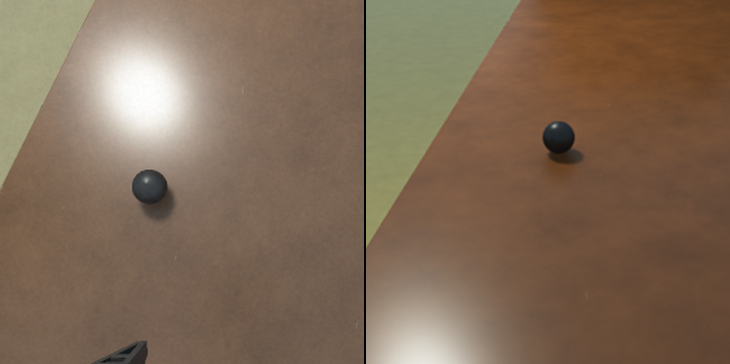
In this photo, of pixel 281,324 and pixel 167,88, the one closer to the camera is pixel 281,324.
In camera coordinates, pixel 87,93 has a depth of 474 mm.
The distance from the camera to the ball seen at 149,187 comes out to 404 mm.
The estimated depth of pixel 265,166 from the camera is 430 mm.
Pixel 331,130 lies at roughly 430 mm from the camera.
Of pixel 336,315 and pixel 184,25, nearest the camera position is pixel 336,315.
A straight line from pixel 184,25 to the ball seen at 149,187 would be 203 mm long.
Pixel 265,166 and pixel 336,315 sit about 170 mm from each other.
